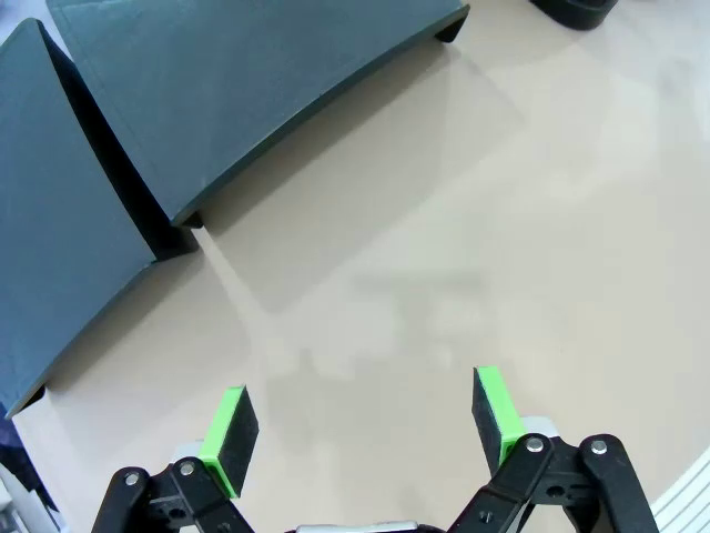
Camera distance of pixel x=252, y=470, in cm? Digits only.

25.0

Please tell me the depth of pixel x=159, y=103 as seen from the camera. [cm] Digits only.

19.9

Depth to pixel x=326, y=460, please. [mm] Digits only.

243

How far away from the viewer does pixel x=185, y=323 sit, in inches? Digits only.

10.5

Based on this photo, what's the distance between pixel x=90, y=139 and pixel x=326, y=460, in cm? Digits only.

25.7

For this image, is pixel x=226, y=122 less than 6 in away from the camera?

no

